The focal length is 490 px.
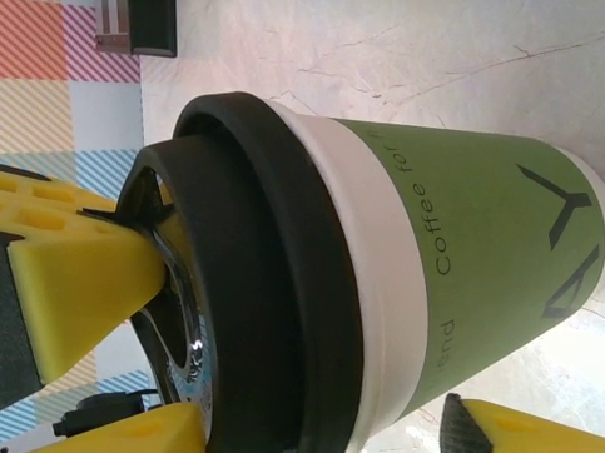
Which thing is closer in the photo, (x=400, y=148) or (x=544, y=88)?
(x=400, y=148)

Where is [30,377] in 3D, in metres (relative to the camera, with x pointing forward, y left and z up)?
(0.108, 0.060, -0.033)

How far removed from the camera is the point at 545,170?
5.04 inches

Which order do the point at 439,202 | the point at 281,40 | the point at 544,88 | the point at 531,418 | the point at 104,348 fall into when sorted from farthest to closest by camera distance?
the point at 104,348, the point at 281,40, the point at 544,88, the point at 439,202, the point at 531,418

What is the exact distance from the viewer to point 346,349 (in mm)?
79

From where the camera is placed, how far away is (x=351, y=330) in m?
0.079

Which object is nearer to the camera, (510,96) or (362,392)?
(362,392)

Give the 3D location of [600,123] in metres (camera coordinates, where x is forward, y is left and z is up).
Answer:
(0.148, -0.092, 0.032)

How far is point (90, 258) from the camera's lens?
0.111 metres

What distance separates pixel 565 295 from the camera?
12.9 centimetres

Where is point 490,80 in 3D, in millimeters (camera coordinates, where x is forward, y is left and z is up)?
(181, -70, 54)

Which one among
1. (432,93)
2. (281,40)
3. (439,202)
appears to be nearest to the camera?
(439,202)

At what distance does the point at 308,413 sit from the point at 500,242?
5.7 cm

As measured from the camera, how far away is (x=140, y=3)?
452 mm

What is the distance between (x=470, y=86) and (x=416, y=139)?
93 millimetres

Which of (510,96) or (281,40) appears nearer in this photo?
(510,96)

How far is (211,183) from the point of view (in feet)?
0.287

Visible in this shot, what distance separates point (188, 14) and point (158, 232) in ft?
1.243

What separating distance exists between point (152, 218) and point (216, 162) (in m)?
0.038

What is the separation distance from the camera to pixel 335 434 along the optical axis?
82mm

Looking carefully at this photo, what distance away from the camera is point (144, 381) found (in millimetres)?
782

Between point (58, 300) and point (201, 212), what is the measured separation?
4.6cm

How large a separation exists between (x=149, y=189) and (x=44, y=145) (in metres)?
0.588
